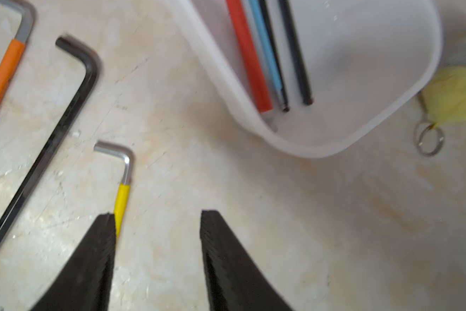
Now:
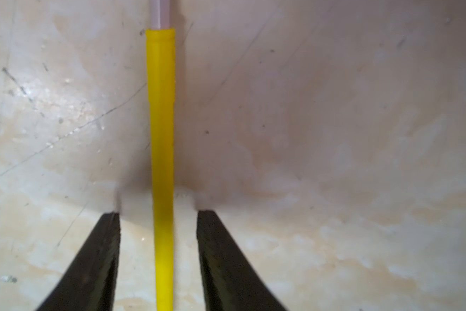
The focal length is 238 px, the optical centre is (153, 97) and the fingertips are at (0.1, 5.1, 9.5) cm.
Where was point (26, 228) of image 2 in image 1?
[29, 270]
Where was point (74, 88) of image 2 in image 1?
[84, 198]
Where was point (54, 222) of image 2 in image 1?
[45, 270]
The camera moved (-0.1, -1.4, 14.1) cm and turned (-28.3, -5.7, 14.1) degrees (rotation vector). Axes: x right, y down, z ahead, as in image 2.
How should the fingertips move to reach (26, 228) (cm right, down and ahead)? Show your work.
Same point in image 1: (29, 270)
Lens distortion: small, but non-square pixels can throw off triangulation
Estimated depth ≈ 10.6 cm
Right of the camera ≈ -5.7 cm
Down from the camera ≈ 5.4 cm
Offset = (right, down, depth) − fingertips = (-5.7, 5.4, 10.6) − (0.1, 5.1, 9.5) = (-5.8, 0.3, 1.1) cm
Between the fingers? no
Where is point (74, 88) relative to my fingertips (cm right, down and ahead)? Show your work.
Same point in image 1: (84, 198)
Lens distortion: small, but non-square pixels can throw off triangulation
Estimated depth ≈ 8.6 cm
Right of the camera = (x − centre x) × depth / focal length = (74 − 153) × 8.6 / 238 = -2.9 cm
Down from the camera = (y − centre y) × depth / focal length = (88 − 97) × 8.6 / 238 = -0.3 cm
Offset = (right, down, depth) − fingertips = (-2.9, -0.3, 8.6) − (0.1, 5.1, 9.5) = (-3.0, -5.4, -0.9) cm
Between the fingers? no
